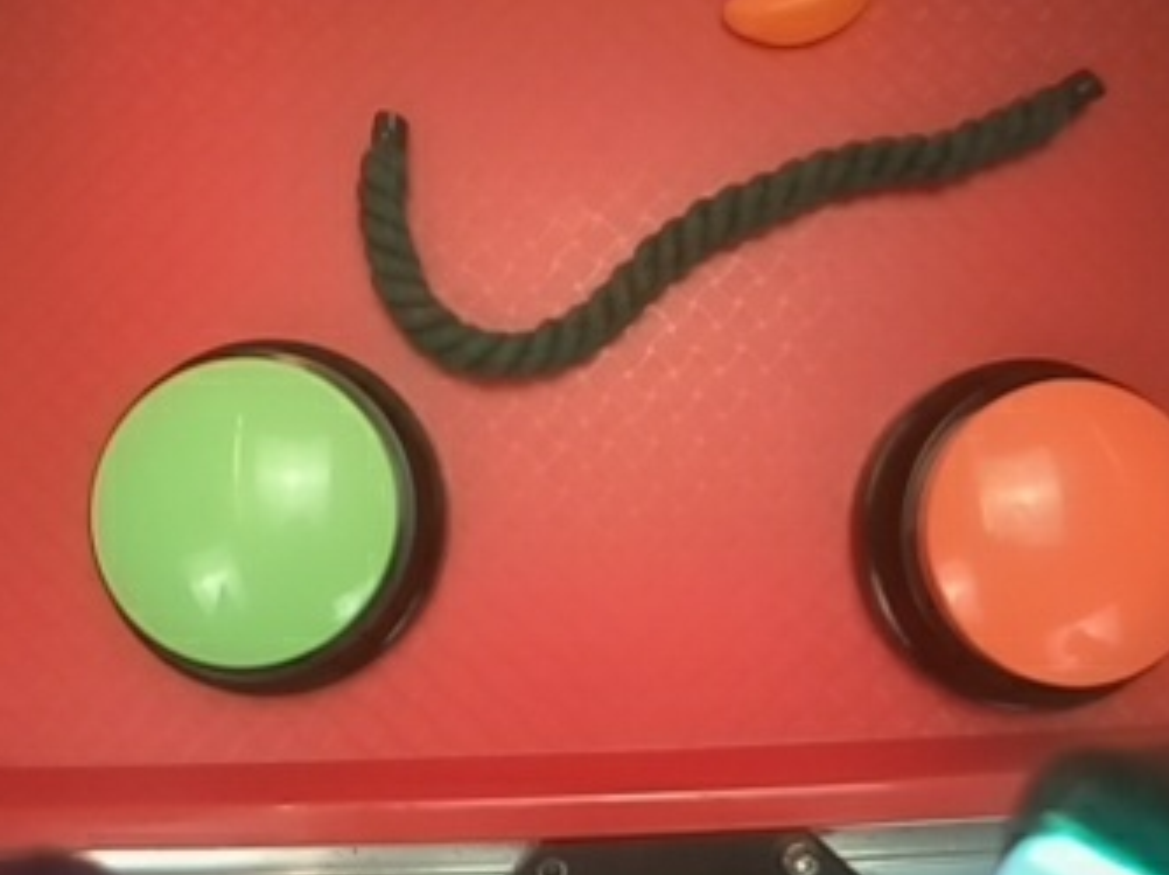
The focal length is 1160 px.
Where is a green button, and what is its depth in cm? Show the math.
Location: (253, 516)
Edge pixels: (138, 404), (356, 622)
Size in pixels = sqrt((356 - 138)^2 + (622 - 404)^2) = 308 px
Real size ≈ 6.9 cm
Depth = focal length * real size / size in pixels = 1160 * 6.9 / 308 = 26.0 cm
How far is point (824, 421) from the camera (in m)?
0.301
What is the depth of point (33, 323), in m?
0.300
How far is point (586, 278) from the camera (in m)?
0.303
